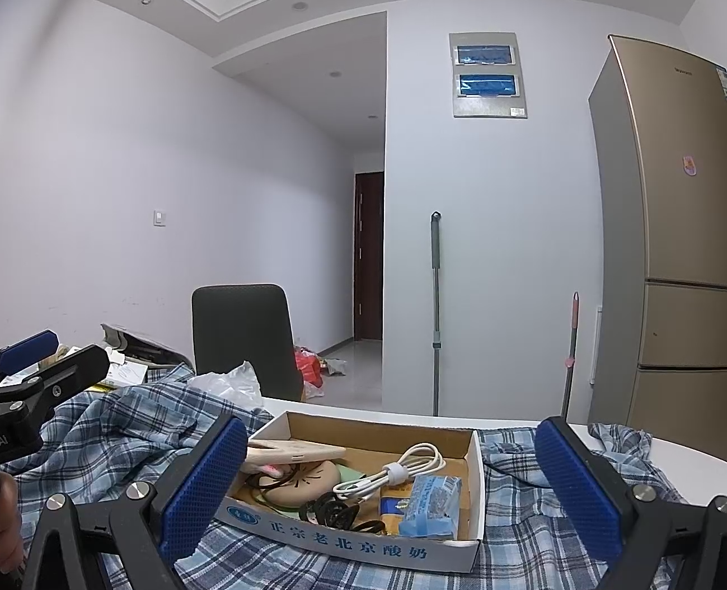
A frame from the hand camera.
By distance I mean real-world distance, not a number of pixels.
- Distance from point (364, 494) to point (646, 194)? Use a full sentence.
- distance from point (646, 194) to point (364, 494) is roughly 101.0 cm
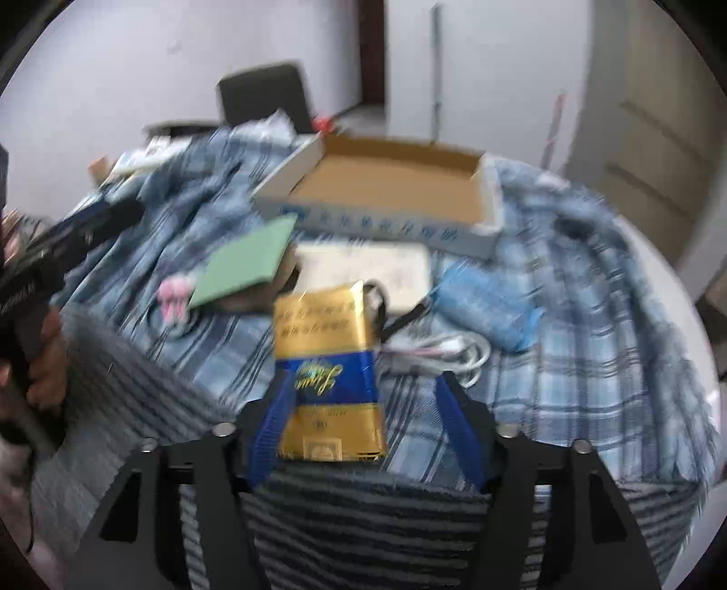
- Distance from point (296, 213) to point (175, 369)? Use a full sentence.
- distance from point (175, 369) to point (296, 213) is roughly 18.0 cm
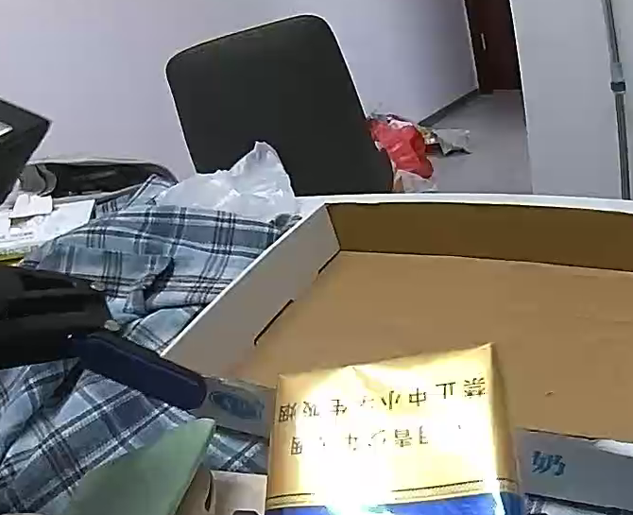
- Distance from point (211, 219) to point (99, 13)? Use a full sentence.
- distance from point (99, 13) to point (211, 219) is roughly 168.6 cm
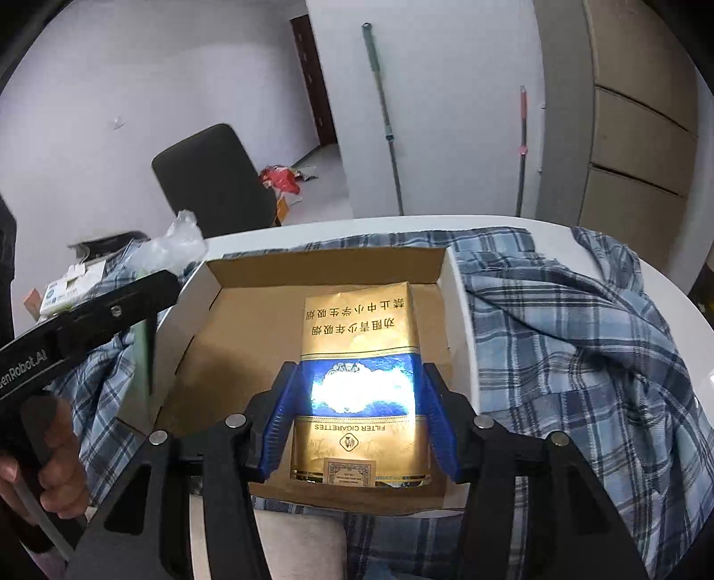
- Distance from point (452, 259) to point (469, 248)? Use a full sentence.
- distance from point (469, 248) to point (452, 259) is roughly 9.3 cm
